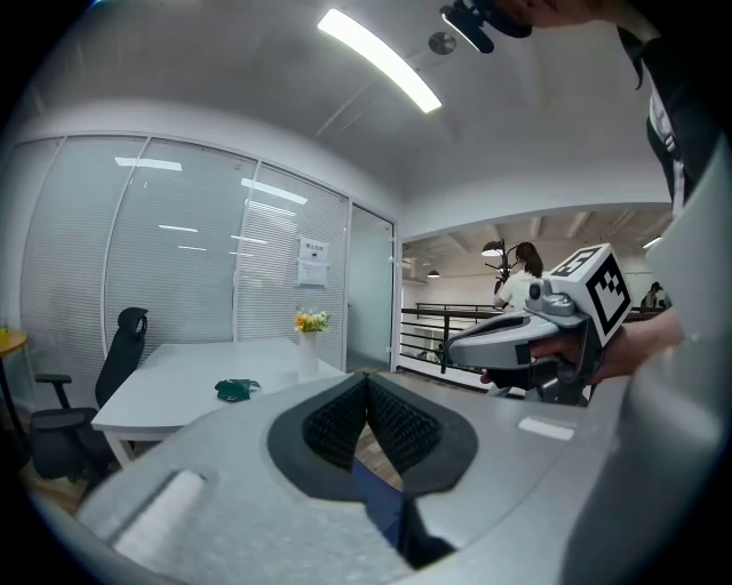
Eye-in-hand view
(1) how far apart the spot at <410, 149> and the spot at <469, 279>
[A] 270 centimeters
[B] 508 centimeters
Solution: [A] 270 centimeters
(2) Between the spot at <329, 310> and the spot at <404, 216>, which is further from where the shot was taken?
[A] the spot at <404, 216>
[B] the spot at <329, 310>
Solution: [A] the spot at <404, 216>
(3) Determine whether the spot at <503, 184> or the spot at <410, 149> is closer to the camera.
[A] the spot at <410, 149>
[B] the spot at <503, 184>
Solution: [B] the spot at <503, 184>
(4) Give me the range from the camera to the spot at <469, 279>.
[A] 966 centimeters
[B] 320 centimeters
[C] 184 centimeters
[D] 556 centimeters
Solution: [B] 320 centimeters
